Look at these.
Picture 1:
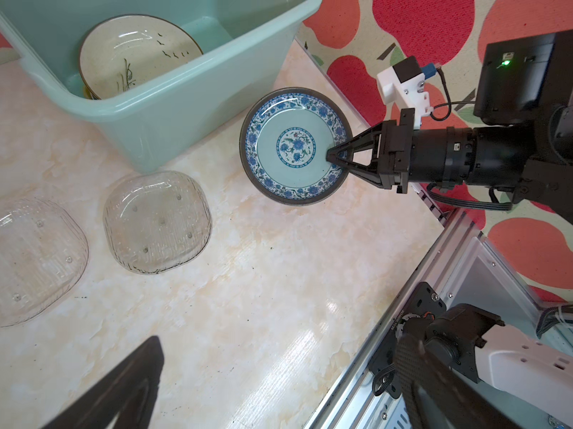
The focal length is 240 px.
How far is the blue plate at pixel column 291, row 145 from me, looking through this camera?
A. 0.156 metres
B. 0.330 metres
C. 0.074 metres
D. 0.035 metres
B. 0.330 metres
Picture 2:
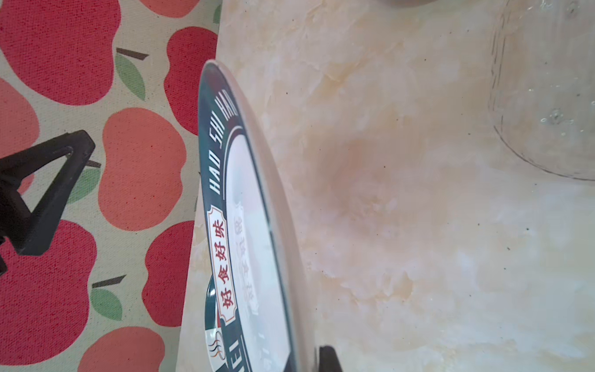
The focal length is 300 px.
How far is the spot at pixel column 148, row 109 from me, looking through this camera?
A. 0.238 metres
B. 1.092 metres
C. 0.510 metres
C. 0.510 metres
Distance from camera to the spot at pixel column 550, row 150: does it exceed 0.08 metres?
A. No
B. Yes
B. Yes
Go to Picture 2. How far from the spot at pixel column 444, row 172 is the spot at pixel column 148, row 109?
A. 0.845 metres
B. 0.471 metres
B. 0.471 metres
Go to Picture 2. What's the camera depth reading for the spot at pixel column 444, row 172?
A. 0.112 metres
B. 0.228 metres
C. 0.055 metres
B. 0.228 metres
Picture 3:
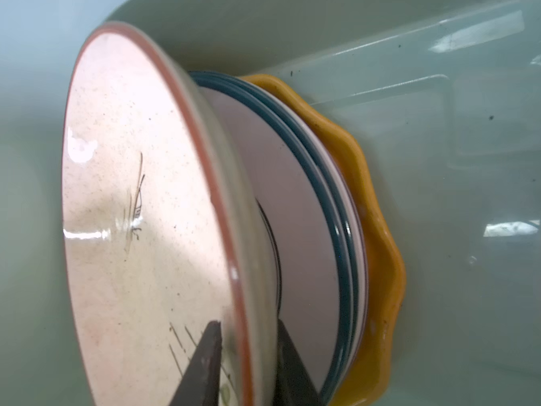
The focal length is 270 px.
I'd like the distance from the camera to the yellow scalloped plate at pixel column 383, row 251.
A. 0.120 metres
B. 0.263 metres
A. 0.120 metres
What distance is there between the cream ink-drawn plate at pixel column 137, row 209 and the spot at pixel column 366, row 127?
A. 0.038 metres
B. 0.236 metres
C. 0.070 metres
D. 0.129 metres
D. 0.129 metres
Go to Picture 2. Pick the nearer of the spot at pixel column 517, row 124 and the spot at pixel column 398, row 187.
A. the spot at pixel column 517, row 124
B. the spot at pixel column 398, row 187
A. the spot at pixel column 517, row 124
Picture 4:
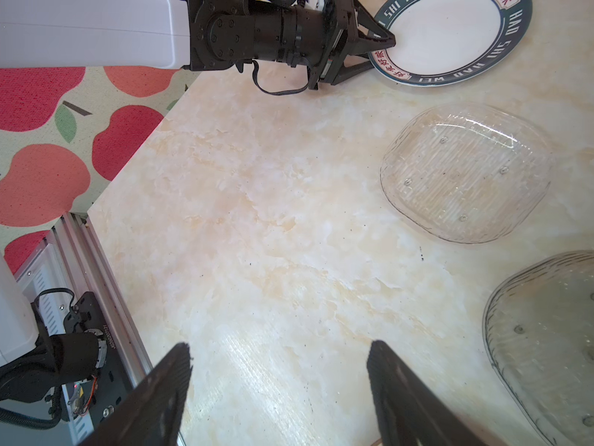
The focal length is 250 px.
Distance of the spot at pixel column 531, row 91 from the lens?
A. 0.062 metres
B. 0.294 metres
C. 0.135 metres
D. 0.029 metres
B. 0.294 metres
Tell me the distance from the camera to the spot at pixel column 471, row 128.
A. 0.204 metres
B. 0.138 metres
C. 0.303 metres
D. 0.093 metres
C. 0.303 metres
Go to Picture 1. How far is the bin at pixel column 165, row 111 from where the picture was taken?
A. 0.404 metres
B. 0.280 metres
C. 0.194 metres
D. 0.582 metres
B. 0.280 metres
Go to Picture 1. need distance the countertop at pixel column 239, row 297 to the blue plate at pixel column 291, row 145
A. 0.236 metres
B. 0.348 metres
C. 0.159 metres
A. 0.236 metres
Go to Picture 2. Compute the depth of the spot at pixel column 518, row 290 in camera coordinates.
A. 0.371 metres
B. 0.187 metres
B. 0.187 metres
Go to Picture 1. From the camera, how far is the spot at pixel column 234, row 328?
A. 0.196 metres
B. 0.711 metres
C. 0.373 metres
C. 0.373 metres
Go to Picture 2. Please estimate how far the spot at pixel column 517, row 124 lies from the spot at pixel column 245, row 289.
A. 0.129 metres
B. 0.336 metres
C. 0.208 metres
C. 0.208 metres
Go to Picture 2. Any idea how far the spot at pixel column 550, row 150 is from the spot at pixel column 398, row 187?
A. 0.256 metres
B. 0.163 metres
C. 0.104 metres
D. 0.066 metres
C. 0.104 metres
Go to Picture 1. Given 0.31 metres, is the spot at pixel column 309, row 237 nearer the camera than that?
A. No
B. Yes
A. No
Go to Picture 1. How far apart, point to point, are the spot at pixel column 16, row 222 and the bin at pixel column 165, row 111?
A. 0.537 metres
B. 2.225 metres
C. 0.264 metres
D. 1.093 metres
C. 0.264 metres
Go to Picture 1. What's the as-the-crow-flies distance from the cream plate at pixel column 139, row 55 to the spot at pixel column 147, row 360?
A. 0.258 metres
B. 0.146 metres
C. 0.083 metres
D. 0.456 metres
D. 0.456 metres
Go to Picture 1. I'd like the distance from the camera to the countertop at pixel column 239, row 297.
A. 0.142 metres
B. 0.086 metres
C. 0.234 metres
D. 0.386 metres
D. 0.386 metres
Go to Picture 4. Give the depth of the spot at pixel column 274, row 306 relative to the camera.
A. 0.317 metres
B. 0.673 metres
A. 0.317 metres
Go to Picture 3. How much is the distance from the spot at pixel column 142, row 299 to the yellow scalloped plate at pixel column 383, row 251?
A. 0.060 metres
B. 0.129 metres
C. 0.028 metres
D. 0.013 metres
B. 0.129 metres
